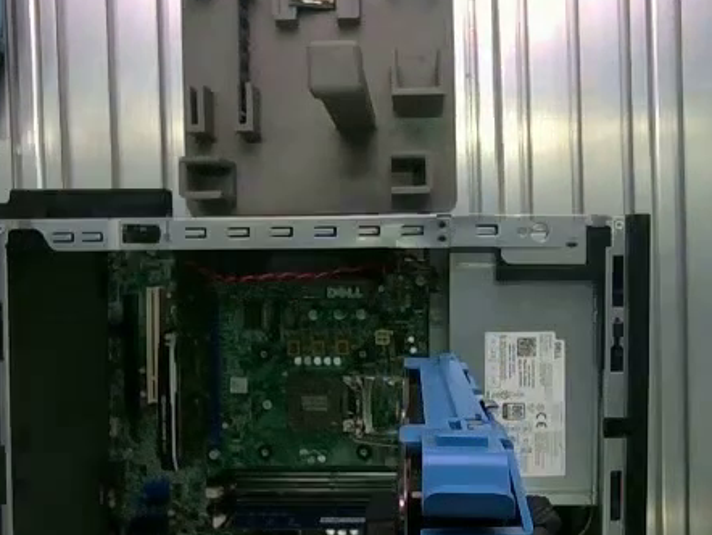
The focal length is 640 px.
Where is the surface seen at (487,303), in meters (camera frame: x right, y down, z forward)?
(0.070, 0.019, 0.334)

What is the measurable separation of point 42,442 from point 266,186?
0.752 feet

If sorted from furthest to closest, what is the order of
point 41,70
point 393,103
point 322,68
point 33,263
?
point 41,70 > point 393,103 > point 33,263 > point 322,68

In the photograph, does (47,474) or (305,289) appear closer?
(47,474)

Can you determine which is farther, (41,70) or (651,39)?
(41,70)

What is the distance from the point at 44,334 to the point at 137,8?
27.3cm

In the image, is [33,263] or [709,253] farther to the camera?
[709,253]

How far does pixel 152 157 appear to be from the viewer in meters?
0.516

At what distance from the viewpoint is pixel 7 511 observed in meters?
0.348

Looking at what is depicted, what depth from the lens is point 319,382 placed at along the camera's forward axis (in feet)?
1.582

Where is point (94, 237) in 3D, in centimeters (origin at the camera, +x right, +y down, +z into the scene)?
(-13.2, -1.5, 33.6)

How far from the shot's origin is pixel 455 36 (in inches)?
19.46

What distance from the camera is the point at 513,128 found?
490 mm

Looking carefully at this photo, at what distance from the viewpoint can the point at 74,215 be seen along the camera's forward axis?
35.0cm

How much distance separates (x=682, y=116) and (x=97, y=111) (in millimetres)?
458

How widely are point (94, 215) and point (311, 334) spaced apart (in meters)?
0.187

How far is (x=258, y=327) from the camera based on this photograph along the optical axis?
488mm

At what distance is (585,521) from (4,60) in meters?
0.543

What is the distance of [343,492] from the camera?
478mm

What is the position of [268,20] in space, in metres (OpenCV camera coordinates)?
(-0.066, -0.188, 0.497)

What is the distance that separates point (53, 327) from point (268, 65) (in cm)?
24.3

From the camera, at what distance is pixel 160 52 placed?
0.516m

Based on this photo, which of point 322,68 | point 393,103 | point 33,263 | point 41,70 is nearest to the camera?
point 322,68
